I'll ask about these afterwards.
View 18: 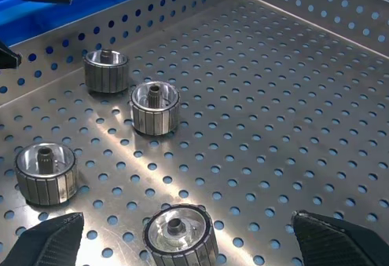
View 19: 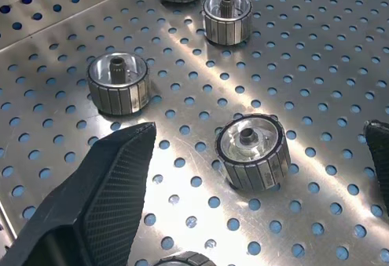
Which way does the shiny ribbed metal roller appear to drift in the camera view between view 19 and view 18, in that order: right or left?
left
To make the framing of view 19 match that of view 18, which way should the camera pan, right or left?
right
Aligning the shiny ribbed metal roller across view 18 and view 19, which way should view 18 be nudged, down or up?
up
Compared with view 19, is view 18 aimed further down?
no
